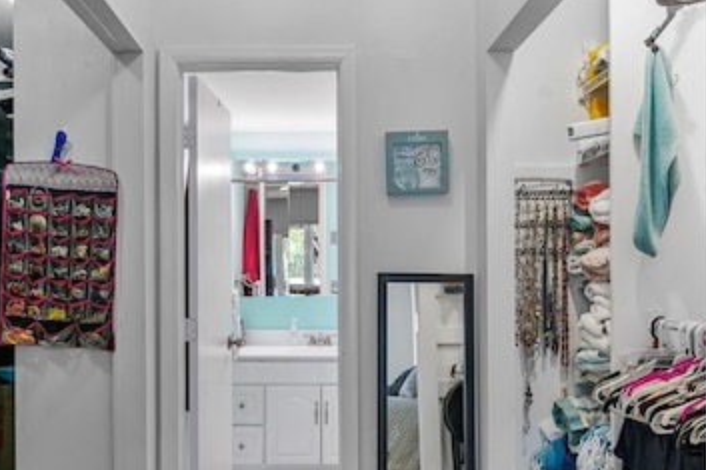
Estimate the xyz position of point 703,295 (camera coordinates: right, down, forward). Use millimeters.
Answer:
(1069, 189, 2183)

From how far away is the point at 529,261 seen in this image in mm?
2671

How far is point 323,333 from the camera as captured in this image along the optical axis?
478 centimetres

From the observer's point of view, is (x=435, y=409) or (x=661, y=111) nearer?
(x=661, y=111)

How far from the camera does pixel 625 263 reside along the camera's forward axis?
225 centimetres

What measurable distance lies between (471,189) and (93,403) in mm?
1607

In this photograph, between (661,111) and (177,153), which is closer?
(661,111)

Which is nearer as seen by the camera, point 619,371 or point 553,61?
point 619,371

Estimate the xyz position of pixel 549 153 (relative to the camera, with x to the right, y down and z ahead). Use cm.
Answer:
(75, -31, 275)

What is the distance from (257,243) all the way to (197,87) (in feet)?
6.80

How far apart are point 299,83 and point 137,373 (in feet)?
6.46

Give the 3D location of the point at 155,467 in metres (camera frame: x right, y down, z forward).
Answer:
(-0.74, 0.86, 2.47)

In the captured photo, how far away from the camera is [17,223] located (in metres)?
2.36

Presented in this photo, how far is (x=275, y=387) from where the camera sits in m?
4.18

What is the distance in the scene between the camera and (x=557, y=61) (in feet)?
9.18

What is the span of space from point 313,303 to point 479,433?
2.43 meters

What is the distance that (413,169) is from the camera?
267 centimetres

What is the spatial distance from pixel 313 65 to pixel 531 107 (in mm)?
859

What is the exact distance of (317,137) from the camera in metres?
4.95

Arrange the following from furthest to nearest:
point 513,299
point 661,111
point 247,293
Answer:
1. point 247,293
2. point 513,299
3. point 661,111

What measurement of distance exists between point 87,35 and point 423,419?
6.14ft

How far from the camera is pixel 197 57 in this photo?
265 centimetres

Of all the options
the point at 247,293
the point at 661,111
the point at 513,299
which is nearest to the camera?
the point at 661,111
